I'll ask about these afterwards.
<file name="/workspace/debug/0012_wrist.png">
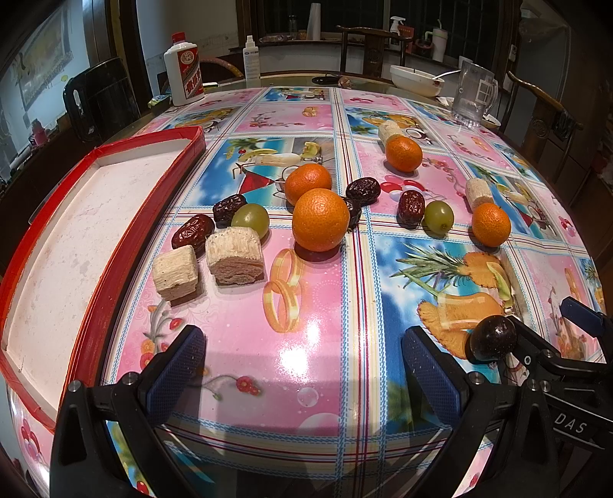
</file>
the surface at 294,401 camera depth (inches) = 3.7
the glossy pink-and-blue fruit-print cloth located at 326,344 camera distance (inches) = 4.4
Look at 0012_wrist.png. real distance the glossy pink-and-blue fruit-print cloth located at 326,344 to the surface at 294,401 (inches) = 1.3
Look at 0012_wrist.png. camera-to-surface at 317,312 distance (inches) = 4.8
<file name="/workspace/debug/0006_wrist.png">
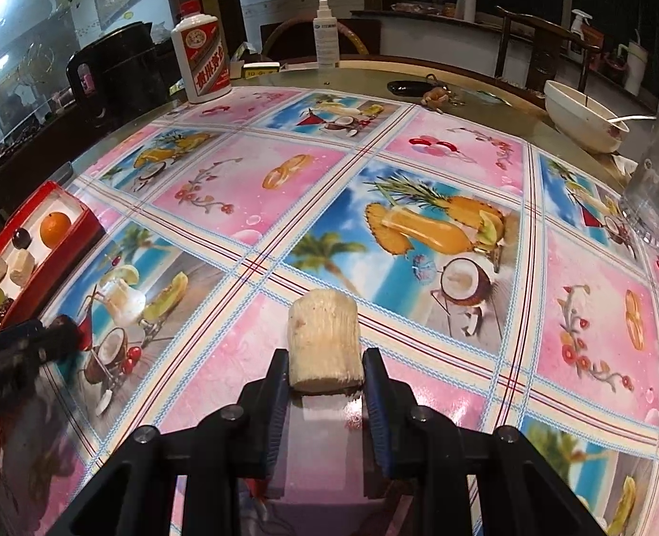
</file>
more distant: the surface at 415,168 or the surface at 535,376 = surface at 415,168
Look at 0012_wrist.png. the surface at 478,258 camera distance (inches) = 5.6
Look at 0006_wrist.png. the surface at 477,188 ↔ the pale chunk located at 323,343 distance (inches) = 7.1
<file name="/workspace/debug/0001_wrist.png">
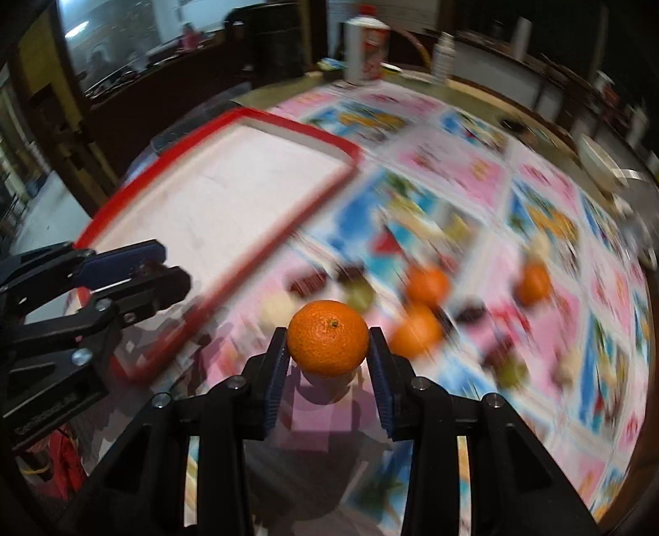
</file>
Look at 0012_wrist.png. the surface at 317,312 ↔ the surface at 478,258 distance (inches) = 5.1
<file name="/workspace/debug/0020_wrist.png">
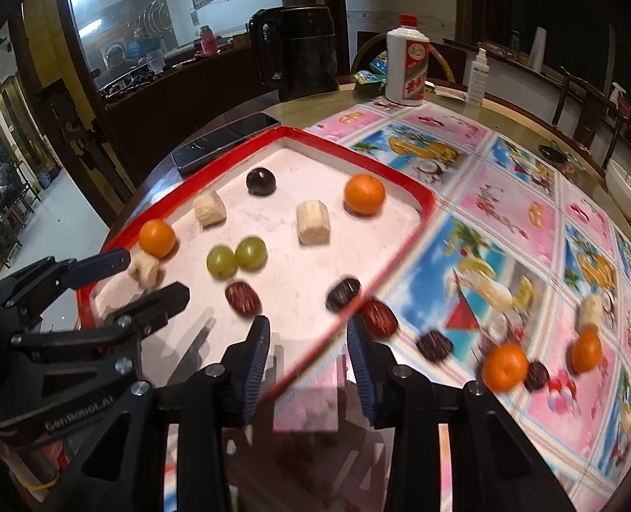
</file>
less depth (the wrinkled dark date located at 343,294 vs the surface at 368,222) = wrinkled dark date located at 343,294
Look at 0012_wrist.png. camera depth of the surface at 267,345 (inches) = 4.4
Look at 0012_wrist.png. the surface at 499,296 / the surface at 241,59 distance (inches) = 69.3
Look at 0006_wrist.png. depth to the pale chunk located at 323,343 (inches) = 4.1
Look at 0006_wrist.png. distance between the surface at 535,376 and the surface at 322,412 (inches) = 4.2
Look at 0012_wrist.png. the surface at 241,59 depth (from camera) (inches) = 43.7
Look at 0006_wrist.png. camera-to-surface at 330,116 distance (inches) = 11.5
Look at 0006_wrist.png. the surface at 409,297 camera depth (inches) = 5.8
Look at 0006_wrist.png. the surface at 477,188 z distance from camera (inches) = 8.0
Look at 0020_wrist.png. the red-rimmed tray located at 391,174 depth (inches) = 8.7
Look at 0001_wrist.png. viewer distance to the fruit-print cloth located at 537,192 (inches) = 10.4
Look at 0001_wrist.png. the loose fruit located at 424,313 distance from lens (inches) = 5.7
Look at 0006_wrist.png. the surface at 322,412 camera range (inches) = 4.5
